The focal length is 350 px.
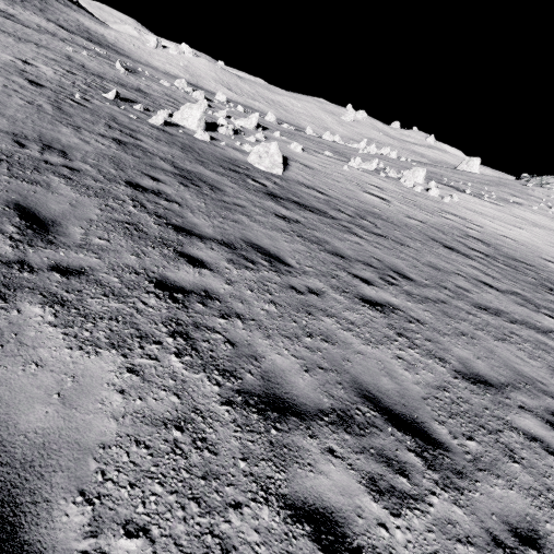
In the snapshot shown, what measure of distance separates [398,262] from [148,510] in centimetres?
931

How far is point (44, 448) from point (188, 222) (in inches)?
206

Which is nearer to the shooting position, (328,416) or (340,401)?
(328,416)

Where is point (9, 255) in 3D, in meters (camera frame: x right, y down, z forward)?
(-3.29, -0.28, 4.16)

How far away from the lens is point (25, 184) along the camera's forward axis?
5.88 meters

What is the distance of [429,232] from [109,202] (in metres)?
13.9

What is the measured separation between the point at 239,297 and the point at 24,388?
9.96 ft

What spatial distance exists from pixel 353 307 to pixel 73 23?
83777 millimetres

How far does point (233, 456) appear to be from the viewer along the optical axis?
3.13 metres

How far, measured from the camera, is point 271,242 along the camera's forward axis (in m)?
8.08

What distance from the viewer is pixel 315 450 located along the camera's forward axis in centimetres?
354

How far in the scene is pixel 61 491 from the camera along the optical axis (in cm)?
239

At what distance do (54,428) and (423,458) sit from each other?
12.1 ft

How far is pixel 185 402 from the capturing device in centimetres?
339

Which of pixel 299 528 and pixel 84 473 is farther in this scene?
pixel 299 528

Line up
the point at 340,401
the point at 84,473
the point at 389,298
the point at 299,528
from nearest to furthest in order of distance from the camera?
1. the point at 84,473
2. the point at 299,528
3. the point at 340,401
4. the point at 389,298

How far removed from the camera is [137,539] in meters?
2.35

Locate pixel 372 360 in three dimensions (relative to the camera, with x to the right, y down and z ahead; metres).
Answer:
(1.42, 1.23, 5.38)

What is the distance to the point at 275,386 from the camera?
408 cm

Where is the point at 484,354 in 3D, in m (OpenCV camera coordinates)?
(4.05, 1.49, 7.11)

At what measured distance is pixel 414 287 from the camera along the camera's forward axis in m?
9.02

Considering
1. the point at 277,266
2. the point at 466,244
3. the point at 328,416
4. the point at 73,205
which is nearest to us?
the point at 328,416

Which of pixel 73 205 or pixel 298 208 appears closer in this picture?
pixel 73 205
